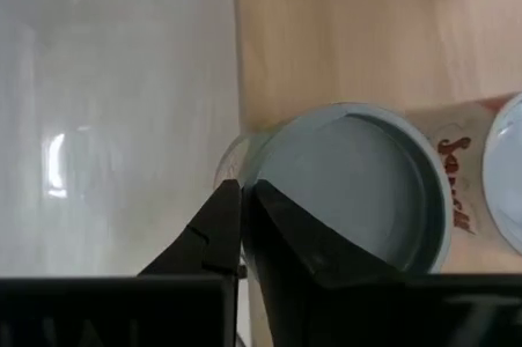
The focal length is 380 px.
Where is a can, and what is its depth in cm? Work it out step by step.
Location: (509, 139)
Edges: (498, 97), (498, 249)
Size in the image = 249 − 97 = 152 px
Real size ≈ 5.4 cm
Depth = focal length × real size / size in the image = 380 × 5.4 / 152 = 13.5 cm
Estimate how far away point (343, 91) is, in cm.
18.5
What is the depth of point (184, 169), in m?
0.313
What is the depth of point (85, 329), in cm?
3.5
